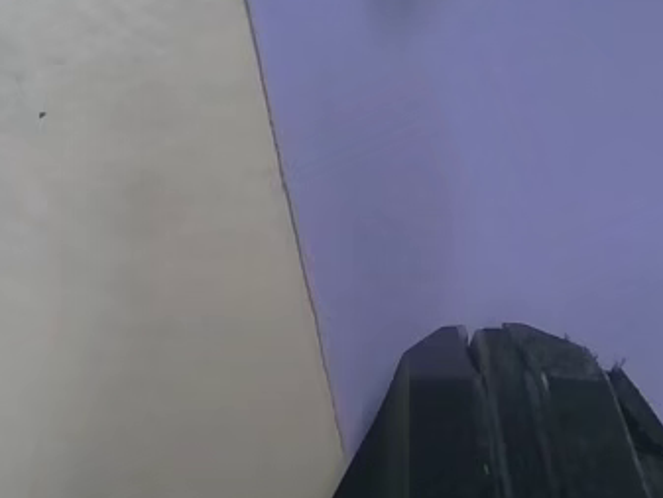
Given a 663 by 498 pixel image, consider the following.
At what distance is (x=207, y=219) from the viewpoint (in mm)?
107

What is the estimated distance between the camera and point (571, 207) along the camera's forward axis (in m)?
0.10

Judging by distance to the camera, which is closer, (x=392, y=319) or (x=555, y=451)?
(x=555, y=451)

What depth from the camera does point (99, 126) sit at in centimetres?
11.8

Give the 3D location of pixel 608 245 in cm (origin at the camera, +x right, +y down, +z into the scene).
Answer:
(3.7, -0.1, 9.9)

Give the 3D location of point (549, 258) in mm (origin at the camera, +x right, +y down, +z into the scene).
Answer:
(29, 1, 99)

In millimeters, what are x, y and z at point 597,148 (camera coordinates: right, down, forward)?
(38, -14, 107)

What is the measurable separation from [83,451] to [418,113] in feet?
0.21

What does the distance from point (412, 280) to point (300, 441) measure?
0.085ft

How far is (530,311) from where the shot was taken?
97 millimetres

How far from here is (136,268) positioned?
10.6 cm

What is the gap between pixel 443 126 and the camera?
0.11 meters

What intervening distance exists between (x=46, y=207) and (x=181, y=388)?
3.5 centimetres

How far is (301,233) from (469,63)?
0.04 metres

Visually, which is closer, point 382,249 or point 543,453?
point 543,453

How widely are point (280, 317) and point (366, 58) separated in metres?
0.05

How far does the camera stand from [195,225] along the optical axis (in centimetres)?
10.7

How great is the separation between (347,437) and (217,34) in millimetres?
66

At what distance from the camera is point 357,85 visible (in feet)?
0.39

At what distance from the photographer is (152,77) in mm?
120
